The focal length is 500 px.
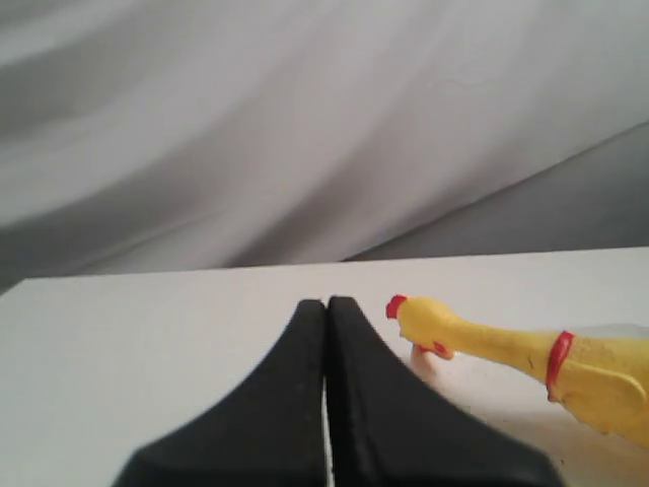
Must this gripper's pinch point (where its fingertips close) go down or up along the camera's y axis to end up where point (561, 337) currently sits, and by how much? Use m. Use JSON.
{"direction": "down", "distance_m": 0.051}

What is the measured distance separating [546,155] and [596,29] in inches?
7.95

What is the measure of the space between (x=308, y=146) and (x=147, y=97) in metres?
0.253

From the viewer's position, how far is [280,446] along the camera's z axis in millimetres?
57

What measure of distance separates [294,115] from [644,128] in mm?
586

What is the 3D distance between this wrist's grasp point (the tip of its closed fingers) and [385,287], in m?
0.519

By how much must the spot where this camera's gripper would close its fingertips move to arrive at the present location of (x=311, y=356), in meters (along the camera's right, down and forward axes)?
(-0.004, -0.008, -0.032)

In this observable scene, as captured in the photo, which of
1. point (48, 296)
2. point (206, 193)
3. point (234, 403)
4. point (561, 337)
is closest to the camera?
point (234, 403)

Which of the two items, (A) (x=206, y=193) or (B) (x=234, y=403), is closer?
(B) (x=234, y=403)

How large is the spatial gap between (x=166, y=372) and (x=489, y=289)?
1.231ft

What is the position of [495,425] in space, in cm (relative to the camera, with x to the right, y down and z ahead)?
(13.7, 16.2, 40.0)

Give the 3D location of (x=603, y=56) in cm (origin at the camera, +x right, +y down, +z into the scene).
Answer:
(44.0, -25.8, 78.9)

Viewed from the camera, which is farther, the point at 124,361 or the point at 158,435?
the point at 124,361

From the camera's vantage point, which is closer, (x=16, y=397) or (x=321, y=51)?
(x=16, y=397)

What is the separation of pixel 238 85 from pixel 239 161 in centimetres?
11.7

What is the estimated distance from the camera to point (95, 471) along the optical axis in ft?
1.299

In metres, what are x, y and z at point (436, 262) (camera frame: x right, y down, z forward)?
(0.156, 0.056, 0.683)

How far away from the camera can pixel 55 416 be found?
18.10 inches

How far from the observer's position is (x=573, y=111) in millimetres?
818

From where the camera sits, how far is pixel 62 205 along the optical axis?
2.625ft

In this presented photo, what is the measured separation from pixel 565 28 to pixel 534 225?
33.2cm

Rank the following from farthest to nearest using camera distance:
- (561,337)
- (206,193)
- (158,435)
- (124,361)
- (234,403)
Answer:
(206,193), (124,361), (158,435), (561,337), (234,403)

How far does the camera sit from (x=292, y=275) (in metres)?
0.686

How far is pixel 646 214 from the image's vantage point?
3.013 feet

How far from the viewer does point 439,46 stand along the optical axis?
0.761m

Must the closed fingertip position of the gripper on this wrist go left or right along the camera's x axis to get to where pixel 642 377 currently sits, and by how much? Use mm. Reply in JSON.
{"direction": "right", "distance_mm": 188}

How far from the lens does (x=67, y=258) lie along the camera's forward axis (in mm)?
840
